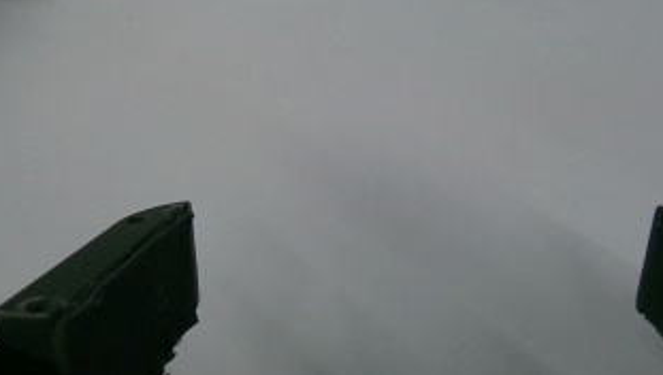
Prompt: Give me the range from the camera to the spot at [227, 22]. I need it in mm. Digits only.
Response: 236

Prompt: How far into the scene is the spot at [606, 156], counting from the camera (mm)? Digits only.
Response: 151

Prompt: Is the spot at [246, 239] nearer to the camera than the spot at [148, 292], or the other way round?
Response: spot at [148, 292]

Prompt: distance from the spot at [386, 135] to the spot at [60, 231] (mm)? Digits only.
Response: 119

